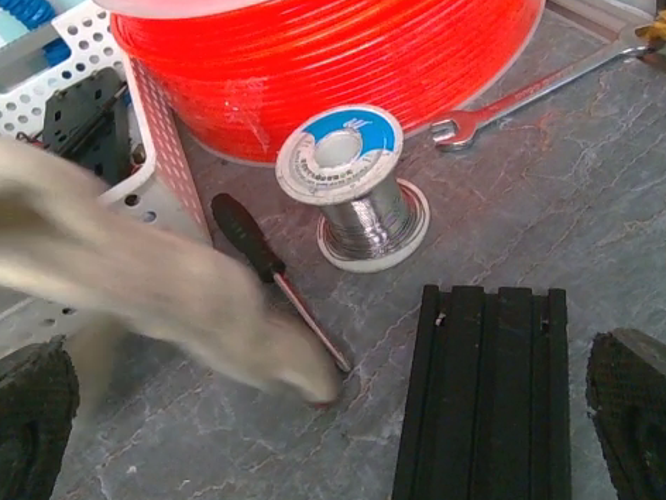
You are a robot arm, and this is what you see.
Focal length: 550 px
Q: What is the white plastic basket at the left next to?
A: The basket is next to the big coil of bright red-orange tubing.
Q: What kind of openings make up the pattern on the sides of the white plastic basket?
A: holes
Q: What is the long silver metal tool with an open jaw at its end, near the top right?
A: a wrench
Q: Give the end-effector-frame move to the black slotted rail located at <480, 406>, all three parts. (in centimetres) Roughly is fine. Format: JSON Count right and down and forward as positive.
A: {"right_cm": 6, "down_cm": 10, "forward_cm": 8}
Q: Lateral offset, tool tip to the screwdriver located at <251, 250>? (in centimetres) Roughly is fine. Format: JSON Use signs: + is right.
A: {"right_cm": -4}
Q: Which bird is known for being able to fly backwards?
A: the hummingbird
